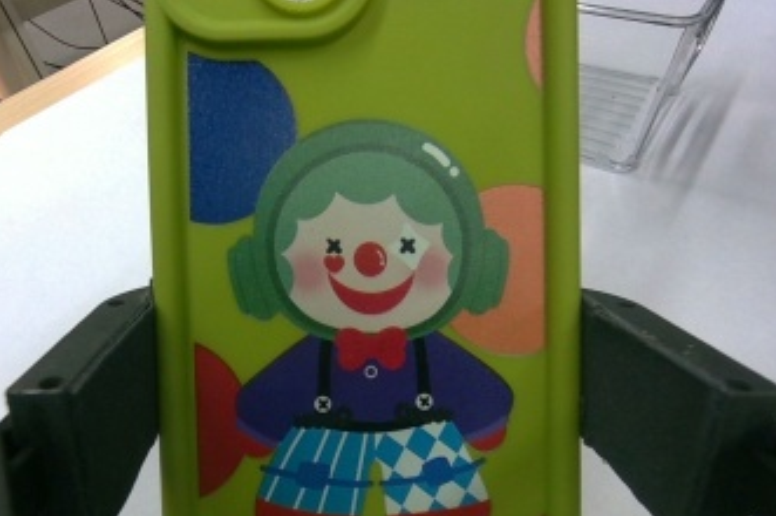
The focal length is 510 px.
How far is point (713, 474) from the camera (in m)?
0.06
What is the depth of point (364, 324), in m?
0.08
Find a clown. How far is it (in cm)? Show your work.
Pixel: (371, 254)
Edges: (364, 122), (376, 490)
Apparent span = √((376 - 364)² + (490 - 122)²) = 368 px
Real span ≈ 5.9 cm
Distance from the camera = focal length · real span / apparent span = 510 · 5.9 / 368 = 8.2 cm
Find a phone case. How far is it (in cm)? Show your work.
Pixel: (364, 165)
Edges: (153, 279), (577, 279)
Apparent span = 577 - 153 = 424 px
Real span ≈ 6.8 cm
Distance from the camera = focal length · real span / apparent span = 510 · 6.8 / 424 = 8.2 cm
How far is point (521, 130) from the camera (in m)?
0.08
